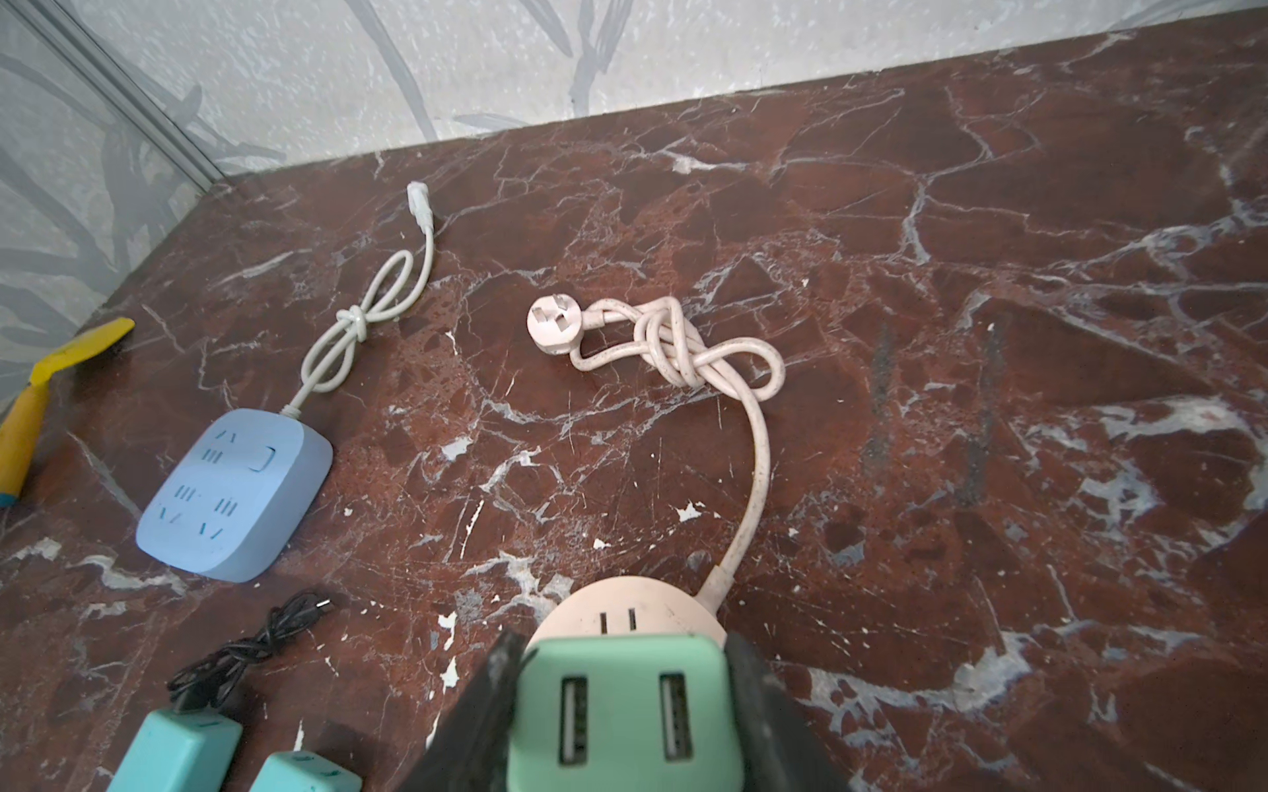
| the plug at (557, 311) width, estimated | 36 mm |
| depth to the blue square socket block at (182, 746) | 207 mm |
